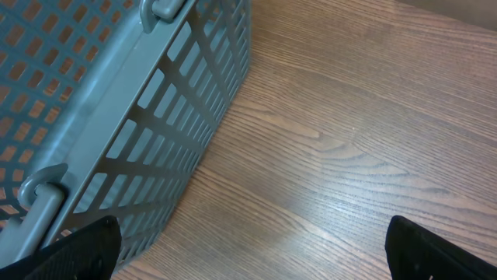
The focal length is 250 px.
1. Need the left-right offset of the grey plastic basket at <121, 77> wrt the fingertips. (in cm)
6.6 left
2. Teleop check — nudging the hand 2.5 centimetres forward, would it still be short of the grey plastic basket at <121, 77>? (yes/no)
Yes
